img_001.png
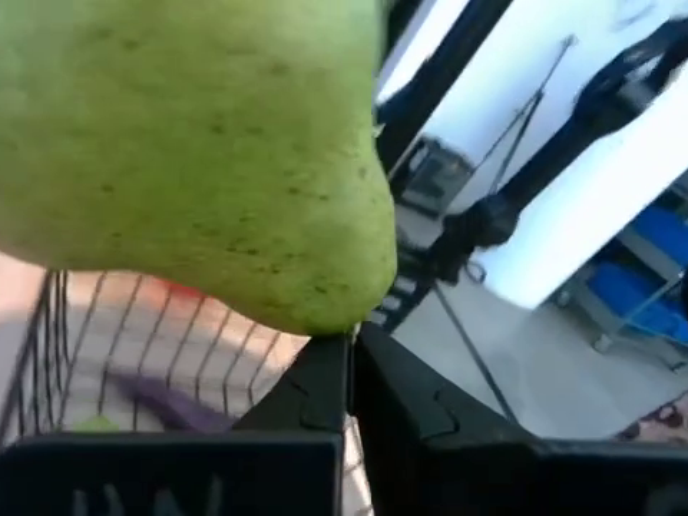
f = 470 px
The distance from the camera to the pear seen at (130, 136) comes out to 8 centimeters.
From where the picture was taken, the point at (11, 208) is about 8 centimeters away.
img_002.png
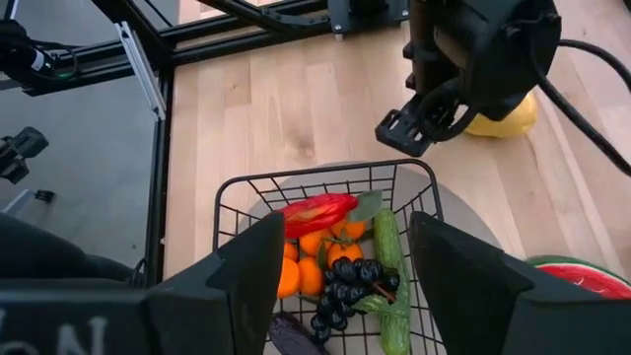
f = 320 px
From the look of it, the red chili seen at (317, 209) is 36 centimeters from the camera.
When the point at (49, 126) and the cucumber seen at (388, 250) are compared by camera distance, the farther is the point at (49, 126).
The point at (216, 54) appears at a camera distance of 57 centimeters.
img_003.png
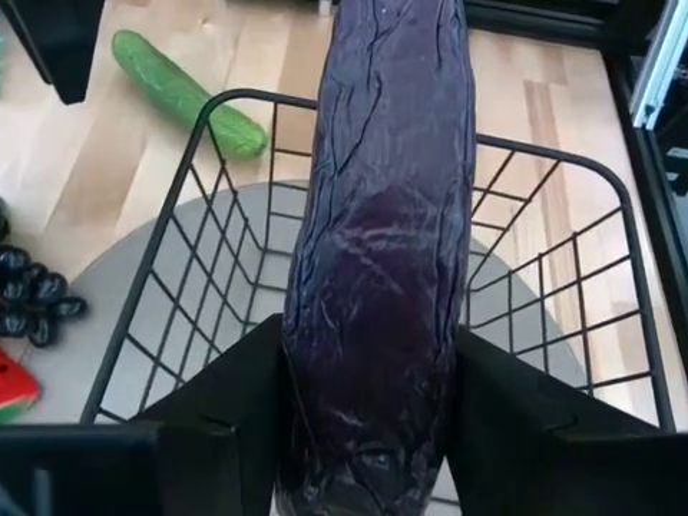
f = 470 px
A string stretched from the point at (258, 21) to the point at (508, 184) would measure 30 centimeters.
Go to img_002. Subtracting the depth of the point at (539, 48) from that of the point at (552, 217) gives 18 centimeters.
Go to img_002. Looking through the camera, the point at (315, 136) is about 49 centimeters away.
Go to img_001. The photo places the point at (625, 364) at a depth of 412 centimeters.
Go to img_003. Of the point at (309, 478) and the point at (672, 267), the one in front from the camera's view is the point at (309, 478).
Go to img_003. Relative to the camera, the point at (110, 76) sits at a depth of 41 centimeters.
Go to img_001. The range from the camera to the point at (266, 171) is 8 centimeters.
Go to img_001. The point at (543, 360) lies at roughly 327 centimeters from the camera.
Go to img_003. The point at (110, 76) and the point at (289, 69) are 16 centimeters apart.
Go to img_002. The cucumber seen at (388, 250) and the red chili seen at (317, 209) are 10 centimeters apart.
